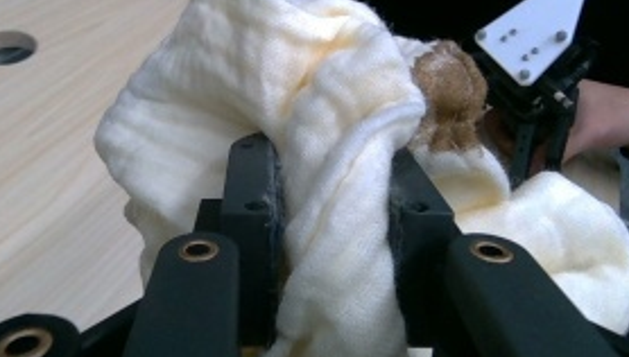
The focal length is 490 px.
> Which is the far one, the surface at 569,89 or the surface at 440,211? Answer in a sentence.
Of the surface at 569,89 and the surface at 440,211, the more remote from the camera is the surface at 569,89.
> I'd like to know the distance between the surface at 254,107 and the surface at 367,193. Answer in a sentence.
As the crow flies, the surface at 254,107 to the surface at 367,193 is 1.3 inches.
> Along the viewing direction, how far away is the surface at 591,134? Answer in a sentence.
The z-distance from the camera to the surface at 591,134 is 15.5 inches.
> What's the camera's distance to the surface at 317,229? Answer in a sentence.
By my estimate, the surface at 317,229 is 3.2 inches from the camera.
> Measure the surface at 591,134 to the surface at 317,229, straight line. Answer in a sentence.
The surface at 591,134 and the surface at 317,229 sit about 14.9 inches from each other.
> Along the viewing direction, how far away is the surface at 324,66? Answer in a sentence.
Measured from the camera, the surface at 324,66 is 3.8 inches away.
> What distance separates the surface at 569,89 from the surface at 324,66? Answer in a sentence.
Between the surface at 569,89 and the surface at 324,66, the distance is 11.6 inches.
